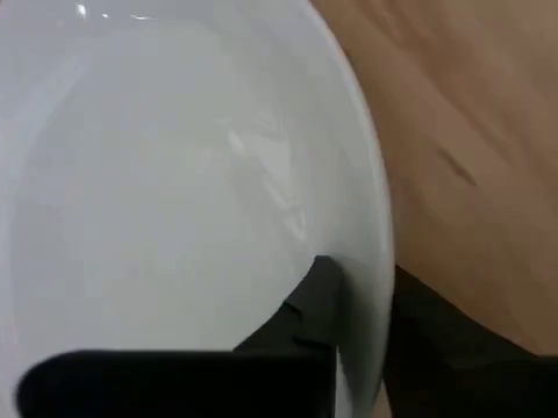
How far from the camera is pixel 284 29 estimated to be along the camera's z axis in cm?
10.9

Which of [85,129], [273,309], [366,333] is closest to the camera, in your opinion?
[366,333]

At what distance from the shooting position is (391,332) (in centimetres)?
7.6

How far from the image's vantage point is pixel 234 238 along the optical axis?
12.7cm

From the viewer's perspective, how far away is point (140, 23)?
0.147 metres

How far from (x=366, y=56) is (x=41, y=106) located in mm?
141

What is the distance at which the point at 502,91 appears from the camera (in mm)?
96

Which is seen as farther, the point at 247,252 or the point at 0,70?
the point at 0,70

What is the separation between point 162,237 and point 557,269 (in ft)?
0.407

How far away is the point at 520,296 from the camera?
92 millimetres

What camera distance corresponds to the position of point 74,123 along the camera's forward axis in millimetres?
162

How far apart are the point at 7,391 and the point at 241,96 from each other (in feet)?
0.536

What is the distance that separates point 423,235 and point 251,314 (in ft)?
0.196

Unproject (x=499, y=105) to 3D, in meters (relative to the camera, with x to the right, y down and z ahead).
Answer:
(0.059, -0.028, 0.096)

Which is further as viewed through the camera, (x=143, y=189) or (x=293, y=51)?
(x=143, y=189)

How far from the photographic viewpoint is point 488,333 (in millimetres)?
60

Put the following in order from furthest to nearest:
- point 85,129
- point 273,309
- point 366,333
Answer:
point 85,129 → point 273,309 → point 366,333

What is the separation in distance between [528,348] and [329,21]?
111mm

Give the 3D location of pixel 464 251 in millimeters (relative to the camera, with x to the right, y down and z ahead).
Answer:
(50, 12, 98)

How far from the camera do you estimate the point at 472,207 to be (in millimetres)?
98

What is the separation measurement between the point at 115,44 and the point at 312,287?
12.9 centimetres

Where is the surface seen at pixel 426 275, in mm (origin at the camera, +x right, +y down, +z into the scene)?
(41, 19, 103)
